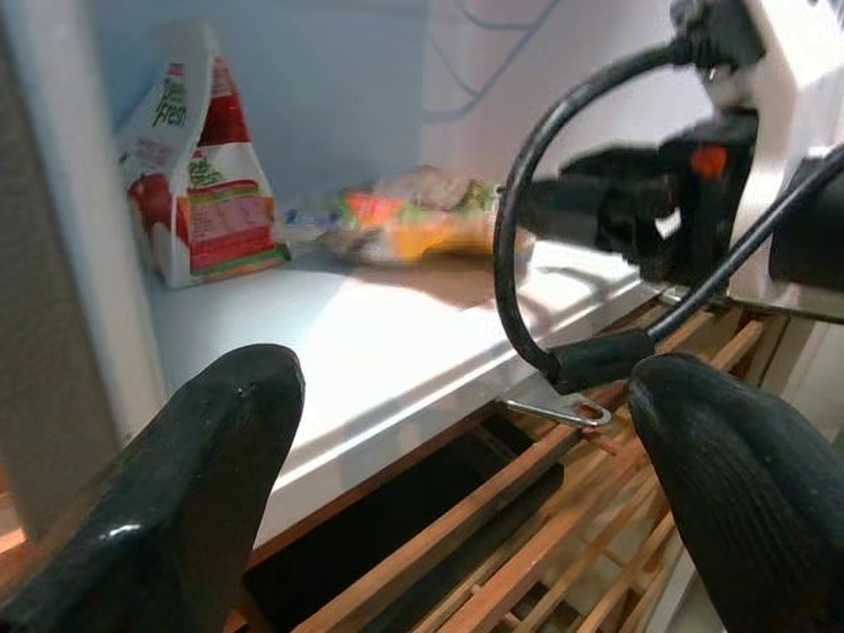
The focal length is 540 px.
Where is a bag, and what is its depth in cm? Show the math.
Pixel: (198, 187)
Edge pixels: (162, 72), (224, 275)
Apparent size = sqrt((224 - 162)**2 + (275 - 72)**2) = 212 px
True size ~ 10.5 cm
Distance = focal length * true size / apparent size = 540 * 10.5 / 212 = 26.7 cm
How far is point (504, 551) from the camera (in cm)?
22.0
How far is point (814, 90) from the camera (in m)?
0.14
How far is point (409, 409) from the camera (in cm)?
21.5
